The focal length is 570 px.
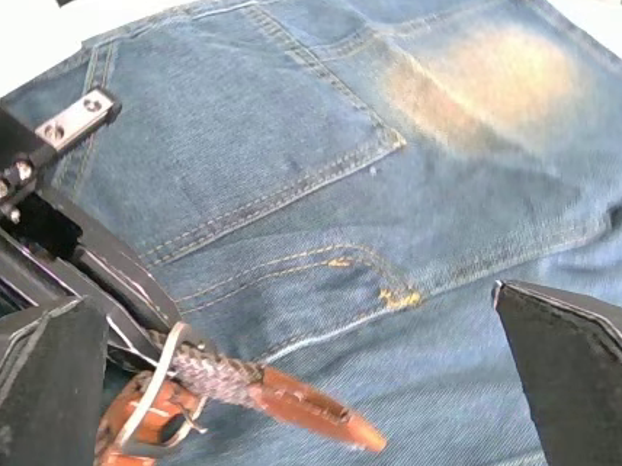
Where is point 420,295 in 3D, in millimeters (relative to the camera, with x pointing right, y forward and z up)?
(51, 275, -30)

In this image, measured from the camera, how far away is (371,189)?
0.32 meters

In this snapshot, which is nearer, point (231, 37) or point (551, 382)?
point (551, 382)

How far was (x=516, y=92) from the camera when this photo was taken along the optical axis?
0.40 metres

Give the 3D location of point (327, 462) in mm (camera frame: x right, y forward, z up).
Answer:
(6, 223, -90)

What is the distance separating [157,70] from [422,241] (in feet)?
0.60

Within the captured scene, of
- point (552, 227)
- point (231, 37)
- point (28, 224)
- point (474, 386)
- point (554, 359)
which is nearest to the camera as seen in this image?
point (554, 359)

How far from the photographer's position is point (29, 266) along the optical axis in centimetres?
17.2

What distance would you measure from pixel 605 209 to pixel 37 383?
12.63 inches

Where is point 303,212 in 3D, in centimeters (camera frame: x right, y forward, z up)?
(-0.5, 29.6, 1.0)

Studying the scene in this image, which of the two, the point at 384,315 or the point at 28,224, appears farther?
the point at 384,315

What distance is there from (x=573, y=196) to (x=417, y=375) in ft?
0.48

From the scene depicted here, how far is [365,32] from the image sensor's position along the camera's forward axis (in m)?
0.40

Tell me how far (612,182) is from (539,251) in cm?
7.7

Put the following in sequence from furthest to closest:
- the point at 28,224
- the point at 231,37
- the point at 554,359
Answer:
the point at 231,37 > the point at 28,224 > the point at 554,359

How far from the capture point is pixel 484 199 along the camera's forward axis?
1.057 ft

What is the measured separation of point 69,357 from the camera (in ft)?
0.26

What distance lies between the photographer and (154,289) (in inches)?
7.66

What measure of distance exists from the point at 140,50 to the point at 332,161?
136mm

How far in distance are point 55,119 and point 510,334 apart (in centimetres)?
15.8

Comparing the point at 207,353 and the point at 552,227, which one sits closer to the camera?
the point at 207,353

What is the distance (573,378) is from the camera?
0.08 meters

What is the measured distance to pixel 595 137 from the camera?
0.37 m
